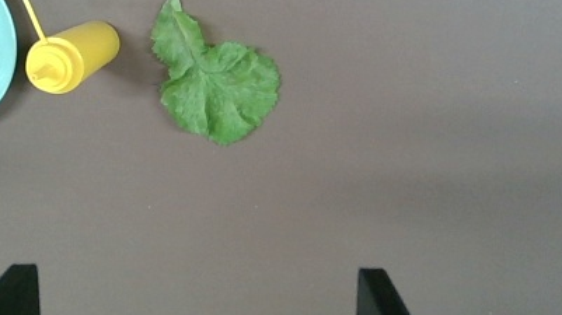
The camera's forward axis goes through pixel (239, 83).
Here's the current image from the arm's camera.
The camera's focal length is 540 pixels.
With x right, y up, z backward as the camera axes, give the position of the green lettuce leaf relative to the gripper's fingertips in inches.

[-0.5, 2.4, -16.1]

Estimate the offset from the camera to the yellow squeeze bottle in inches, expressed along x right, y up, z backward.

[-5.3, 0.8, -17.1]

